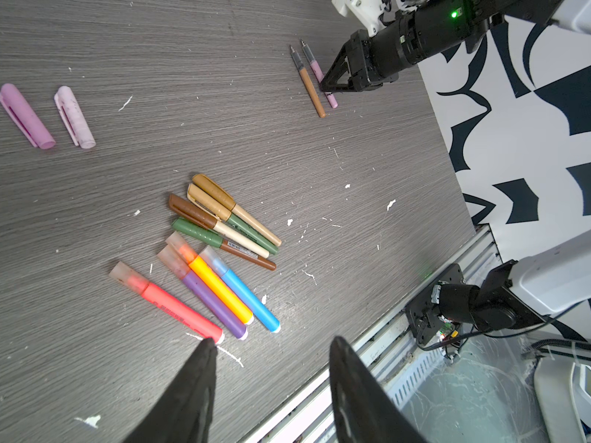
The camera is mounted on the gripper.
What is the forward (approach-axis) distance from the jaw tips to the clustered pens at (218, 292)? 15.1 cm
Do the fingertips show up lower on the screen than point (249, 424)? No
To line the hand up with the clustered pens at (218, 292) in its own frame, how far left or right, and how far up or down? Left by 5.7 cm; down by 11.4 cm
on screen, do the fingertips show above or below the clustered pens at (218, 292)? Below
